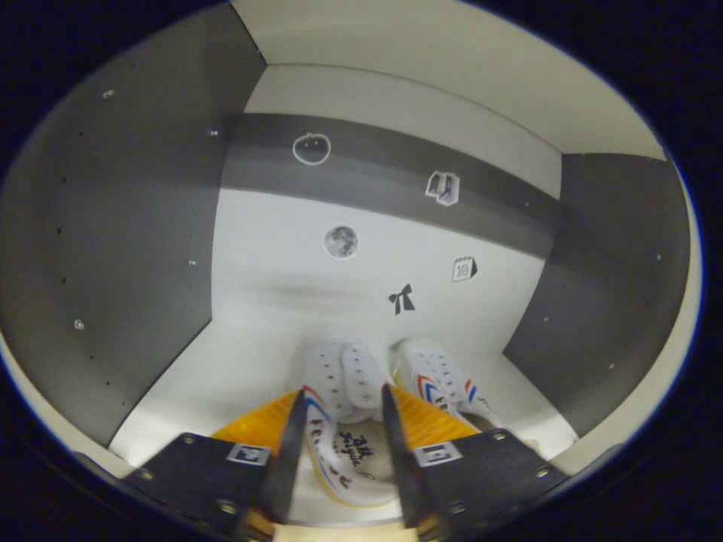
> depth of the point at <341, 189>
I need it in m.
0.280 m
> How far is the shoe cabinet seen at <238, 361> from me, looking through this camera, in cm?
24.1 cm
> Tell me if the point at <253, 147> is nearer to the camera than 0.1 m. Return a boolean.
False
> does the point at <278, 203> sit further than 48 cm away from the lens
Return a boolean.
False
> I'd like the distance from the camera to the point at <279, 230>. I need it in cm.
28.6 cm
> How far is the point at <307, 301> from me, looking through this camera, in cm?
32.2 cm
